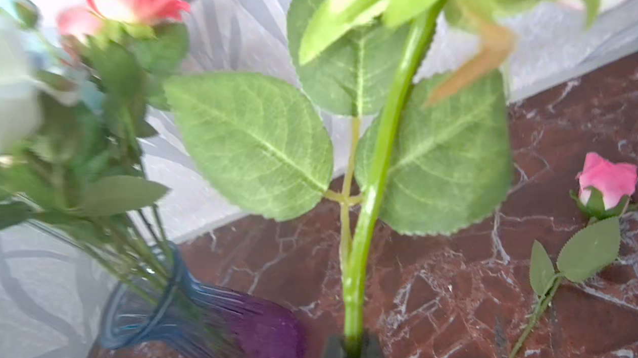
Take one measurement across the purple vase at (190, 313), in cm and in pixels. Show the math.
Real size: about 23.5 cm
Endpoints: (115, 287), (303, 354)
Apparent size = sqrt((303 - 115)^2 + (354 - 287)^2) = 200 px
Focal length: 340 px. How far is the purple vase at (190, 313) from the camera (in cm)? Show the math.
Depth = focal length * real size / apparent size = 340 * 23.5 / 200 = 40.0 cm
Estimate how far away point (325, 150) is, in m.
0.089
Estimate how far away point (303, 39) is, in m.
0.088
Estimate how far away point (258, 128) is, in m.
0.086
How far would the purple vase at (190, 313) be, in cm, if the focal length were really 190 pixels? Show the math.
Depth = focal length * real size / apparent size = 190 * 23.5 / 200 = 22.3 cm
